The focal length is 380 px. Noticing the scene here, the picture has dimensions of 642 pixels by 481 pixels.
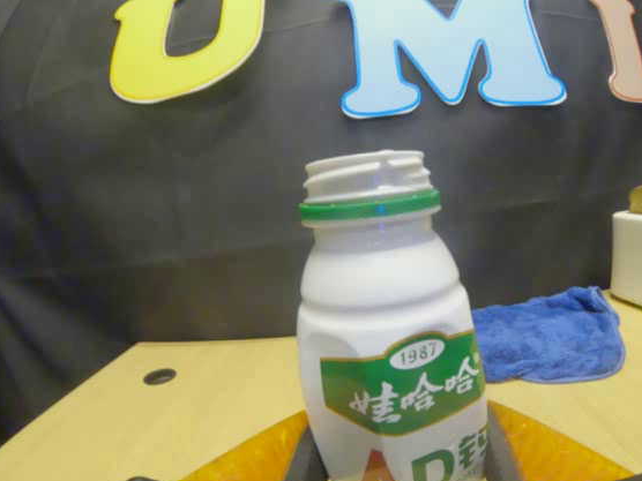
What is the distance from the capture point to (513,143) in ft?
1.663

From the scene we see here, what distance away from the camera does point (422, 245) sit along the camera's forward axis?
91mm

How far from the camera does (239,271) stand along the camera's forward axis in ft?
1.973

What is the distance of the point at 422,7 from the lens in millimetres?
483

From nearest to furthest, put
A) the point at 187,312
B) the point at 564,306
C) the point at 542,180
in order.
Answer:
the point at 564,306 → the point at 542,180 → the point at 187,312

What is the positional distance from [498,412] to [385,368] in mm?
66

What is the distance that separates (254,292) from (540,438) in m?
0.553

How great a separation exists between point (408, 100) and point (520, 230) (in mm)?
296

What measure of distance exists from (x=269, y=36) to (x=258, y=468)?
0.636 m

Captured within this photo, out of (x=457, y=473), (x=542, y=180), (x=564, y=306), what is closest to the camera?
(x=457, y=473)

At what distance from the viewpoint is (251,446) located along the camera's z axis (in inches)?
4.06

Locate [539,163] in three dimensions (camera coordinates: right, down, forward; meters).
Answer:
(0.346, -0.147, 0.507)

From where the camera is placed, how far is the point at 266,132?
0.552 meters

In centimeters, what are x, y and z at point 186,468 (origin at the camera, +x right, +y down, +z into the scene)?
(-15.7, 26.2, 29.7)

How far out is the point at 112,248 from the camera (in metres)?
0.622

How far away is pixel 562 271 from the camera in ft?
1.750

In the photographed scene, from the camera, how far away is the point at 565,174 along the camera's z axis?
19.83 inches

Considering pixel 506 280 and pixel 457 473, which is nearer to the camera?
pixel 457 473

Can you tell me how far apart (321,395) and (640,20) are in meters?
0.939

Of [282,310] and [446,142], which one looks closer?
[446,142]

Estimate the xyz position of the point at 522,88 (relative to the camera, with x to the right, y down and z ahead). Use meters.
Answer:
(0.312, -0.289, 0.486)

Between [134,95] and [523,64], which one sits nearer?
[523,64]

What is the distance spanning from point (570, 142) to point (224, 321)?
0.695m
